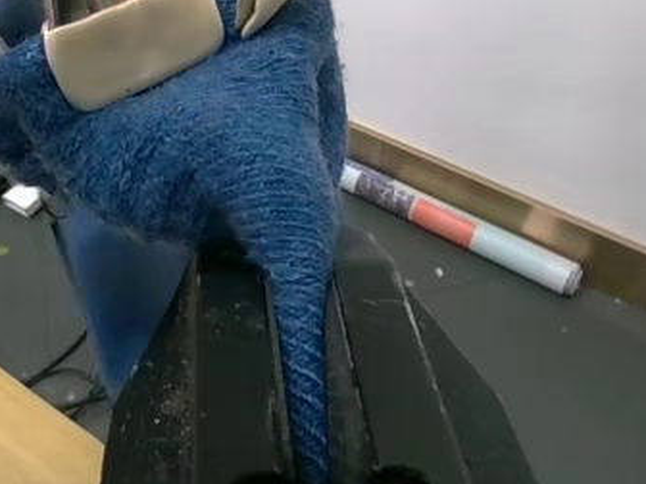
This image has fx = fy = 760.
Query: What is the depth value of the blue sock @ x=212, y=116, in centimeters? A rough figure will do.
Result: ~9 cm
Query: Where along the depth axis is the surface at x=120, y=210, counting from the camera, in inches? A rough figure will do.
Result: ~3 in
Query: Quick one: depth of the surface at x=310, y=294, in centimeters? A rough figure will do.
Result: ~7 cm
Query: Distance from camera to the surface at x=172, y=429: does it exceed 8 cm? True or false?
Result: false
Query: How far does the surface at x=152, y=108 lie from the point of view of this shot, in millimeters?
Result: ~88 mm
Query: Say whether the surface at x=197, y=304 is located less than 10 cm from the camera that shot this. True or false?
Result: true
